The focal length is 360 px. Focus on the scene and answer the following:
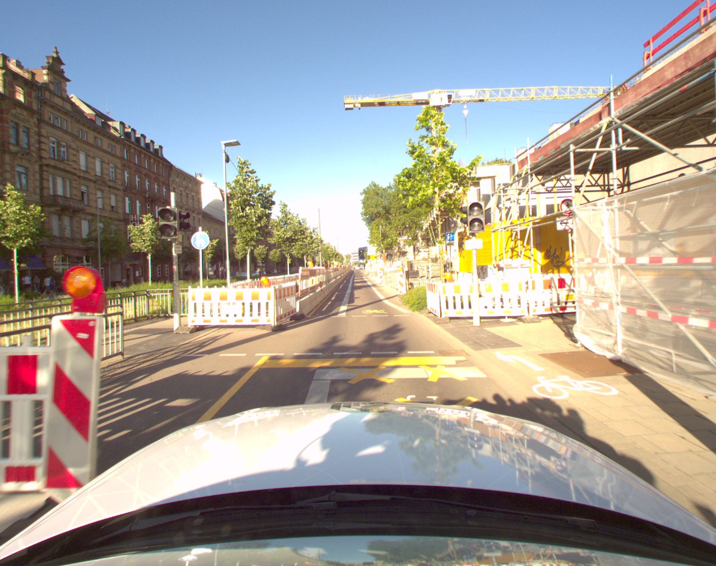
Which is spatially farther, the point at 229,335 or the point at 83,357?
the point at 229,335

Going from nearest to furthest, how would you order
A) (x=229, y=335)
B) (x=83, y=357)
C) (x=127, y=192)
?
1. (x=83, y=357)
2. (x=229, y=335)
3. (x=127, y=192)

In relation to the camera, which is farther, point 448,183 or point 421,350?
point 448,183

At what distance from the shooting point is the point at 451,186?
14526 mm

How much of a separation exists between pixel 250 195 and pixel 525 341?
12.7 m

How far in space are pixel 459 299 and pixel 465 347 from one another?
5.43m

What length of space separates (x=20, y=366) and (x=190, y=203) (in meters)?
69.4

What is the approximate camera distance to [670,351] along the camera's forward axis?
4.42 m

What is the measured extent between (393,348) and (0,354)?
545 cm

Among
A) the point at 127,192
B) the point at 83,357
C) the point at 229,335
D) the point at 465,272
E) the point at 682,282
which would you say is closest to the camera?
the point at 83,357

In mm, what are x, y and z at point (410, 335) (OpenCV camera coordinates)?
(1178, 1159, 8119)

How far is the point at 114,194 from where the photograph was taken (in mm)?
44041

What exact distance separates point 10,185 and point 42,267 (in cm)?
731

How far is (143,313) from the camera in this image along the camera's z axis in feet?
38.8

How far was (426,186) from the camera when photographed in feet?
48.4

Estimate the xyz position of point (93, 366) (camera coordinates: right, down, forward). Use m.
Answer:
(-1.71, 0.53, 2.35)

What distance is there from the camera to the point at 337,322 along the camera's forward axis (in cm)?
1050

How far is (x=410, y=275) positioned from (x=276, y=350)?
16069 mm

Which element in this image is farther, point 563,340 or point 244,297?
point 244,297

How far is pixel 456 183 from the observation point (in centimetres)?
1460

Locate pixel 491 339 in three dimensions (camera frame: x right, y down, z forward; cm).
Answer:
(270, 112, 736)

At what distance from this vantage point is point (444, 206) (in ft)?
47.1

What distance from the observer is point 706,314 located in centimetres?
389
